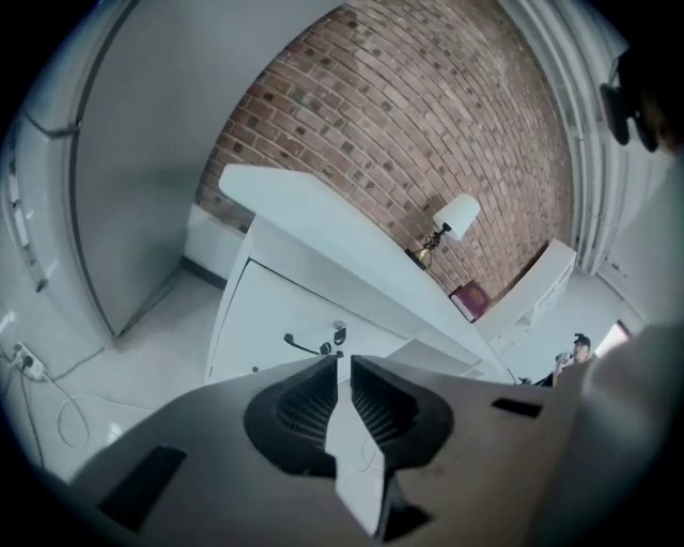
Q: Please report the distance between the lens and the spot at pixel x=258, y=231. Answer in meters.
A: 0.157 meters.
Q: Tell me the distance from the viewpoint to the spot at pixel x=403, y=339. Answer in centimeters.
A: 29.5 centimeters.
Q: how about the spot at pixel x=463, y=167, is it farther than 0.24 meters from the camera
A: Yes.
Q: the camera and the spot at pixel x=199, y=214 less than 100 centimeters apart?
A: Yes.
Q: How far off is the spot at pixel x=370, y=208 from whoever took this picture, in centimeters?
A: 67.3 centimeters.
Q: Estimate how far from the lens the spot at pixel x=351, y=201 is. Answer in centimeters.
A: 64.6 centimeters.
